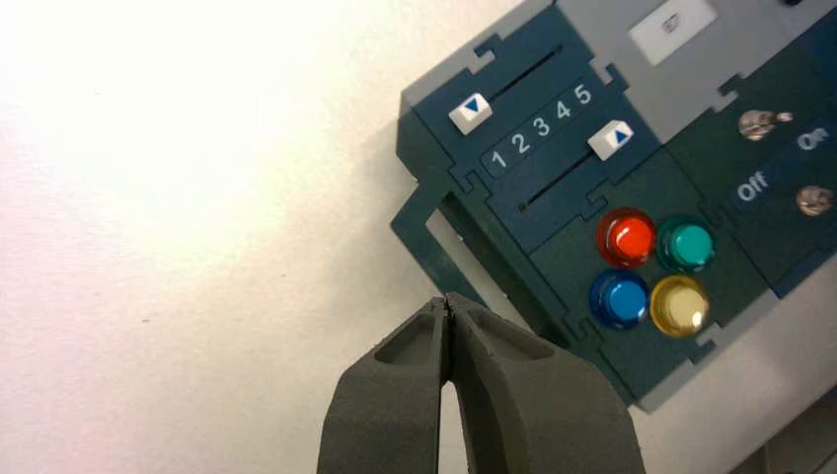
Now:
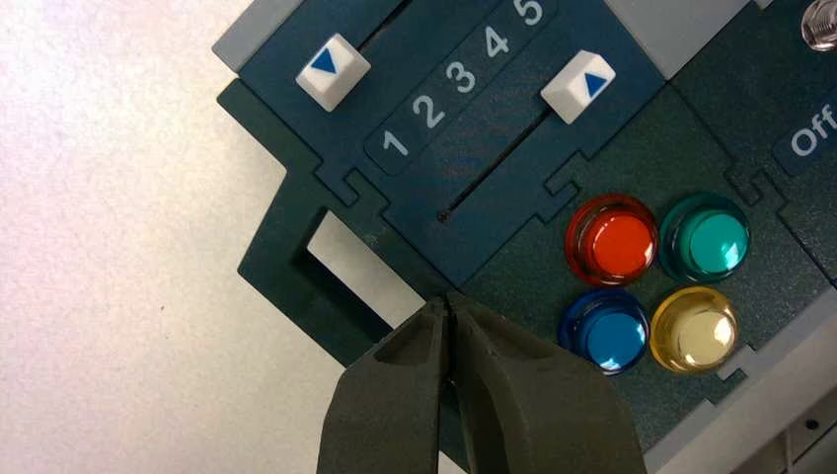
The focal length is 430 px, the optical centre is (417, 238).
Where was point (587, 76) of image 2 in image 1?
[616, 132]
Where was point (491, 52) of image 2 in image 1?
[559, 115]
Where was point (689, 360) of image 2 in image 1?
[676, 327]
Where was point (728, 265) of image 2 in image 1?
[701, 259]
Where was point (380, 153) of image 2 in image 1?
[489, 164]
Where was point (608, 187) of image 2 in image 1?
[625, 203]
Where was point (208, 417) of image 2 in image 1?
[297, 370]
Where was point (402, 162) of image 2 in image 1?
[502, 171]
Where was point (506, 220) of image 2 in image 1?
[561, 215]
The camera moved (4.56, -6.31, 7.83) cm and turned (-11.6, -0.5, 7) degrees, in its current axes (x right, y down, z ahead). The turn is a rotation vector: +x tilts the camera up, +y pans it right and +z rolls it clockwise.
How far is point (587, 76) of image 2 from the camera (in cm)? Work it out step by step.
Match in image 1: (616, 132)
Lens distortion: small
Without the rotation = (616, 132) rotated by (11.6, 0.5, -7) degrees = (616, 6)
Shift in y = 6 - 76 = -70 px
Pixels from centre = 6 - 238 = -232 px
Depth = (focal length * move down - pixels from centre * move ahead) / shift = (430 * (-6.31) - (-232) * 7.83) / (-70) = (-2713.3 - (-1816.56)) / (-70) = -896.74 / (-70) = 12.8 cm
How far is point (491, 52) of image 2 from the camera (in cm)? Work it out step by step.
Match in image 1: (559, 115)
Lens distortion: small
Without the rotation = (559, 115) rotated by (11.6, 0.5, -7) degrees = (553, -6)
Shift in x = 553 - 491 = 62 px
Pixels from centre = 553 - 417 = 136 px
Depth = (focal length * move right - pixels from centre * move ahead) / shift = (430 * 4.56 - 136 * 7.83) / 62 = (1960.8 - 1064.88) / 62 = 895.92 / 62 = 14.5 cm
